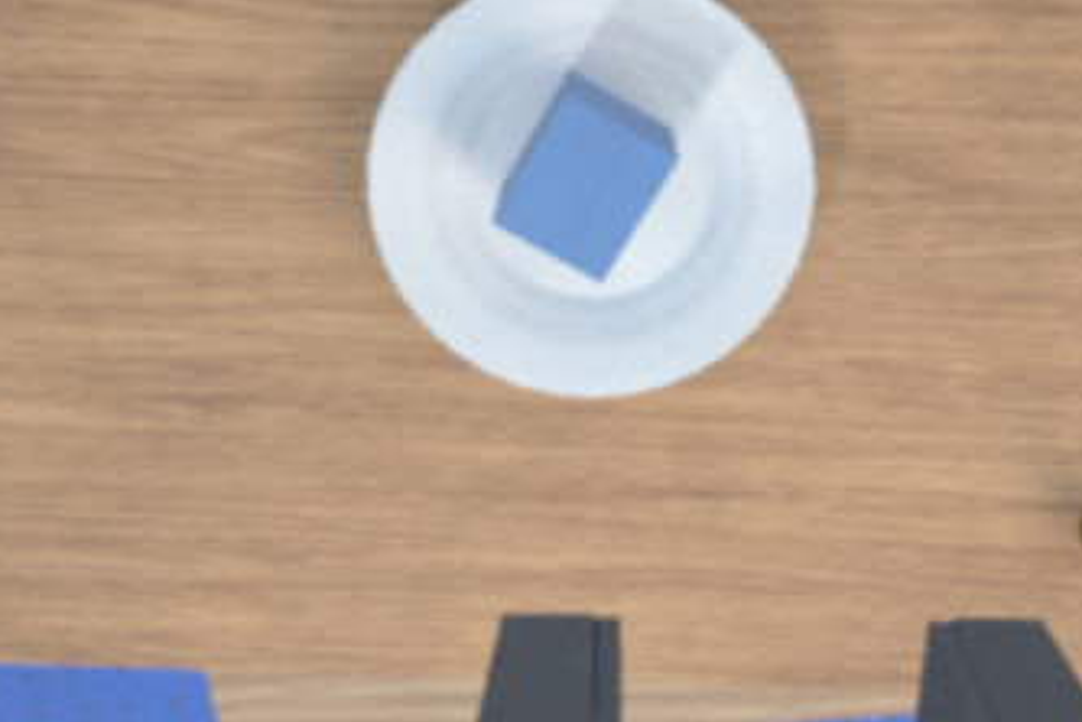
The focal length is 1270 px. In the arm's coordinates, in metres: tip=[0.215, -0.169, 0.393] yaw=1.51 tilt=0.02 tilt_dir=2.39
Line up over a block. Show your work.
Block: pixel (586, 177)
Where the gripper would land: (653, 93)
Gap right in the image: about -0.021 m
Gap up in the image: about -0.017 m
Image right, in the arm's axes = (cos(yaw), sin(yaw)) = (cos(1.51), sin(1.51)) = (0.061, 0.998)
Image up, in the arm's axes = (-sin(yaw), cos(yaw)) = (-0.998, 0.061)
Move = gap right * image right + gap up * image up = -0.021 * (0.061, 0.998) + (-0.017) * (-0.998, 0.061) = (0.016, -0.022) m
New position = tip + move = (0.215, -0.169) + (0.016, -0.022) = (0.231, -0.191) m
Distance to move = sqrt(0.016^2 + (-0.022)^2) = 0.027 m
Lined up to begin with (within 0.02 m)? 0.027 >= 0.02, so no
